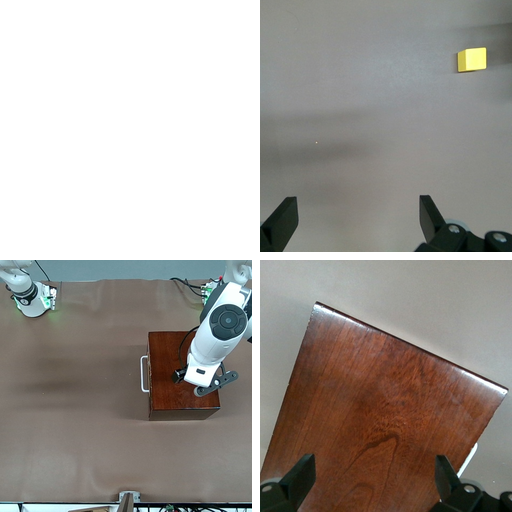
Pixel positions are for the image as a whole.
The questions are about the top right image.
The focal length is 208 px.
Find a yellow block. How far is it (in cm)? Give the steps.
Location: (472, 60)
Edge pixels: (470, 48), (473, 70)
Span in pixels = sqrt((473 - 470)^2 + (70 - 48)^2) = 22 px
Actual span: about 5.3 cm
Depth = focal length * actual span / span in pixels = 208 * 5.3 / 22 = 50.1 cm
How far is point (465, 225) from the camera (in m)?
0.619
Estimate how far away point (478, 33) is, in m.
0.531
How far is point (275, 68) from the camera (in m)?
0.547
